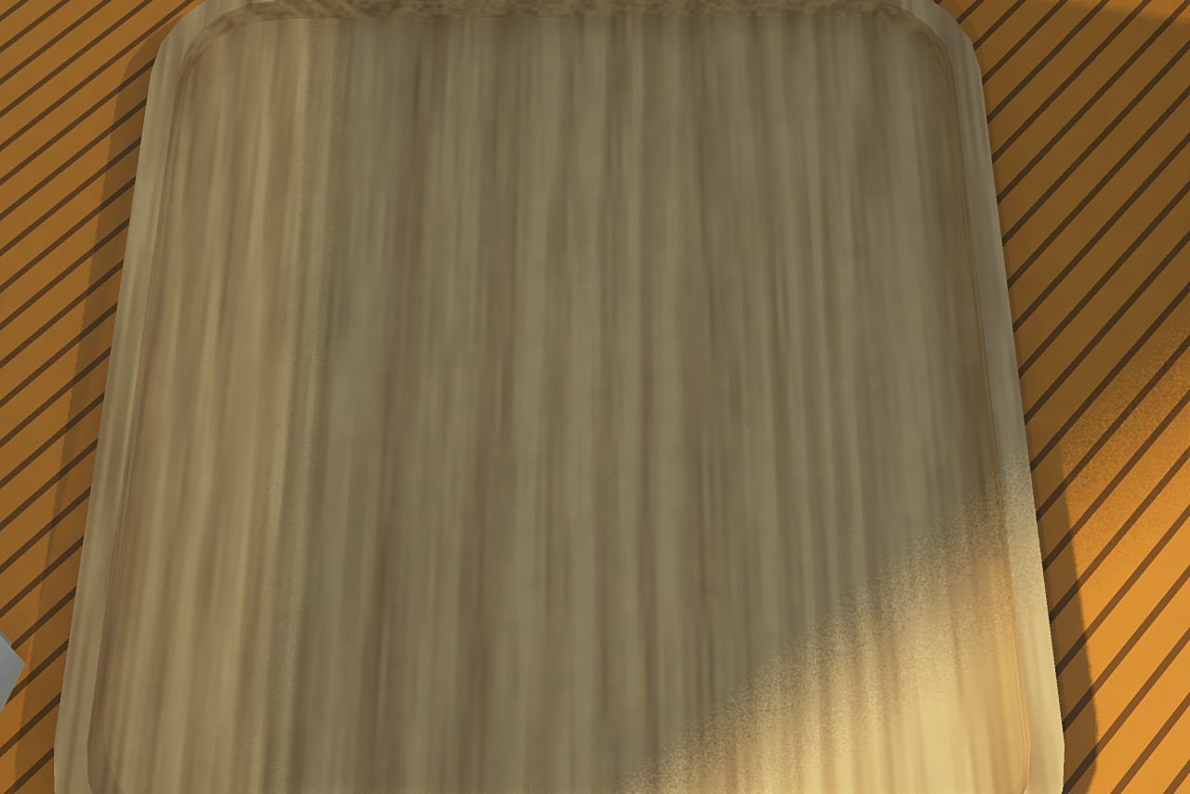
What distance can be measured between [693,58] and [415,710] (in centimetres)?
20.1

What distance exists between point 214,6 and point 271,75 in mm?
26

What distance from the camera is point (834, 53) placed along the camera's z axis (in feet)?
1.63

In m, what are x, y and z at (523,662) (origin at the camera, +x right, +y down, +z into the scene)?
(-0.017, 0.062, 0.416)

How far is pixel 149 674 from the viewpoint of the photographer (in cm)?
41.5

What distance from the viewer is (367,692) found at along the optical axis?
0.41 meters

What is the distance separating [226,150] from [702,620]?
185mm

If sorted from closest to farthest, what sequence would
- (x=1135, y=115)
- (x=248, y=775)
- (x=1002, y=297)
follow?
(x=248, y=775) < (x=1002, y=297) < (x=1135, y=115)

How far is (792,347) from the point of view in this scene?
455 mm

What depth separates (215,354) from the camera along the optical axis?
455 mm

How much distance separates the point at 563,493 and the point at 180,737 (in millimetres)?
107

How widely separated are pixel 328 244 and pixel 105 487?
0.09 meters

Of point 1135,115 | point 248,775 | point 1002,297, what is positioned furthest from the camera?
point 1135,115

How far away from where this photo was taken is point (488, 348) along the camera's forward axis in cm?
45.5

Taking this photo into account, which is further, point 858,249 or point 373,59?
point 373,59

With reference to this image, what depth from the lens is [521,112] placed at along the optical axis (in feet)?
1.60

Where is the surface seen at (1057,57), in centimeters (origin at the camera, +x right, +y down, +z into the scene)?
(13.0, -9.6, 50.1)

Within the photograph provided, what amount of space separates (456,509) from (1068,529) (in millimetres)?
150

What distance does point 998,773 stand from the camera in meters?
0.40

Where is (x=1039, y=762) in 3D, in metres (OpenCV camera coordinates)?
(0.099, 0.081, 0.396)

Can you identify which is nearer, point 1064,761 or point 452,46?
point 1064,761

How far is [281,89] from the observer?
493 millimetres

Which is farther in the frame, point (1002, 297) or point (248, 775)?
point (1002, 297)
